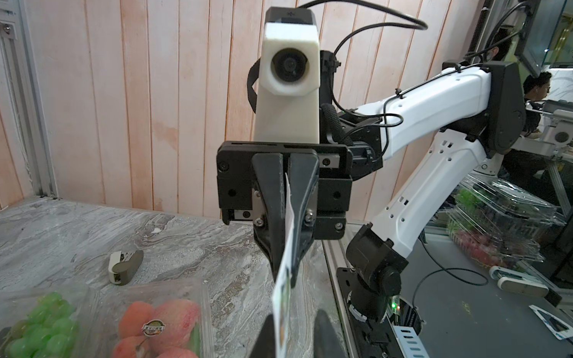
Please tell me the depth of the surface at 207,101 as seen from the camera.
63.0cm
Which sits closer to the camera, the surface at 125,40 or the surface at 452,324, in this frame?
The surface at 452,324
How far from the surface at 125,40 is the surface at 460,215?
94.5cm
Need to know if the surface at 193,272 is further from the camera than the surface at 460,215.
Nope
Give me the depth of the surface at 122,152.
66.6cm
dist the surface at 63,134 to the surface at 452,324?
93.4cm
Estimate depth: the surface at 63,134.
64.8cm
